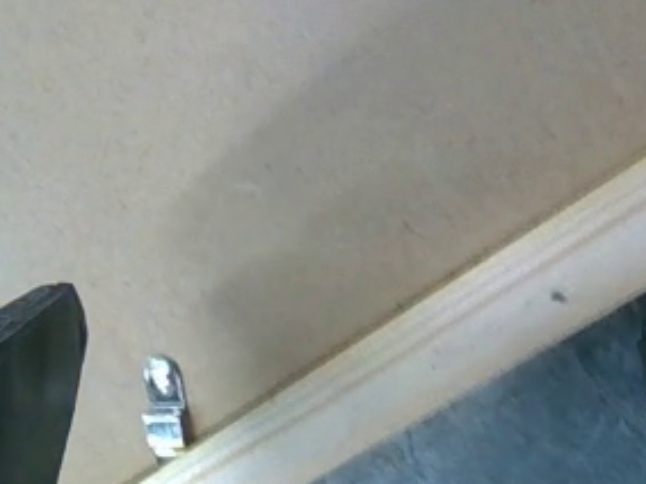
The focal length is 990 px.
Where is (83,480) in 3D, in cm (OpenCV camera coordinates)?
(-4.6, 4.6, 19.7)

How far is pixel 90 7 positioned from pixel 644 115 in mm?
97

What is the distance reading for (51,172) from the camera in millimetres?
186

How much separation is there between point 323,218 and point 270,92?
0.023 m

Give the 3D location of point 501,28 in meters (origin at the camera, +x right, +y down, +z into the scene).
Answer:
(0.027, -0.032, 0.147)

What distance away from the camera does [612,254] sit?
0.461ft

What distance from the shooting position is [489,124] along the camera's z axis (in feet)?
0.496

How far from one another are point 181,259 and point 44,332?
48 millimetres

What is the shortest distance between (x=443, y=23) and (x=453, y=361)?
0.052 metres

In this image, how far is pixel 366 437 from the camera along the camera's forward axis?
164 millimetres

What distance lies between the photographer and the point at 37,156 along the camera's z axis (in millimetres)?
187

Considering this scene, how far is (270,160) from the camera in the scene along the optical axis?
168 millimetres

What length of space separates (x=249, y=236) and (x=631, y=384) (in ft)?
0.223

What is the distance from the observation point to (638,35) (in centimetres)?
13.9

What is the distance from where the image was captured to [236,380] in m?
0.179

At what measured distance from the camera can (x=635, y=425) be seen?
157 millimetres

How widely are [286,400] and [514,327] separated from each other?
0.144 ft

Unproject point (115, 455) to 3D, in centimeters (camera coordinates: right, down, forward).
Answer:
(-3.9, 4.0, 19.2)
